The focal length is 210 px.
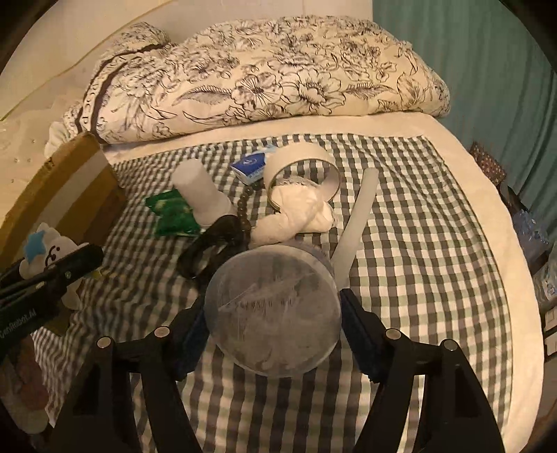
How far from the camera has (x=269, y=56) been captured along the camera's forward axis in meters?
0.359

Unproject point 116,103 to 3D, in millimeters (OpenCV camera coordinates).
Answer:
(-406, -329, 348)

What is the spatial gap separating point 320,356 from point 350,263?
12.6 cm

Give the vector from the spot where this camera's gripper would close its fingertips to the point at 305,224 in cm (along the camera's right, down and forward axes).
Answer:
(2.5, -4.6, 7.4)

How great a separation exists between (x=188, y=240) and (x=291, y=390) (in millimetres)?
196

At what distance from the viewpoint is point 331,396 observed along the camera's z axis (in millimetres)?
129

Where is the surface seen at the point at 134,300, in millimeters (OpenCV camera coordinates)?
(-163, 75, 196)

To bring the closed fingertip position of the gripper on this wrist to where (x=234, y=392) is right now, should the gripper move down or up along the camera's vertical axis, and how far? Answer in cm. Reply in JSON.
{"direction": "down", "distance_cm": 9.3}

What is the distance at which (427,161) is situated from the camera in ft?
0.868

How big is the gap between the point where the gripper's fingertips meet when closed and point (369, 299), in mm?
95

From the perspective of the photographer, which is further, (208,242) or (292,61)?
(292,61)

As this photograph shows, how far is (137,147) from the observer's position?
0.461 metres

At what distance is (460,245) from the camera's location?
180 millimetres

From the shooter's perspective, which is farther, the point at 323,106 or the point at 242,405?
the point at 323,106

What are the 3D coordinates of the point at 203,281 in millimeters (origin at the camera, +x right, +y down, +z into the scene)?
(-72, 45, 194)

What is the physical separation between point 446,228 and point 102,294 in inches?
16.91

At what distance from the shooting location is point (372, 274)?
7.43 inches

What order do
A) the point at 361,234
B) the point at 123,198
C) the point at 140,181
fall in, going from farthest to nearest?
the point at 140,181 → the point at 123,198 → the point at 361,234

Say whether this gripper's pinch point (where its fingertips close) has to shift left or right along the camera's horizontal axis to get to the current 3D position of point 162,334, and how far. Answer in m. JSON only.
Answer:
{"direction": "left", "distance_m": 0.045}

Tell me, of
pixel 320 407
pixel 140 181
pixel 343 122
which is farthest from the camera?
pixel 343 122

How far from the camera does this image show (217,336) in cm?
8.9

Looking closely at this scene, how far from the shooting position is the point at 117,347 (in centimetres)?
5.7

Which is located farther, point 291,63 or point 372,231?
point 291,63

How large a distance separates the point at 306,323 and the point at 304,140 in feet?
0.998

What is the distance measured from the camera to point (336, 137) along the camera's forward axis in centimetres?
32.3

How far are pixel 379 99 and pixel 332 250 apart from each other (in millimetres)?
385
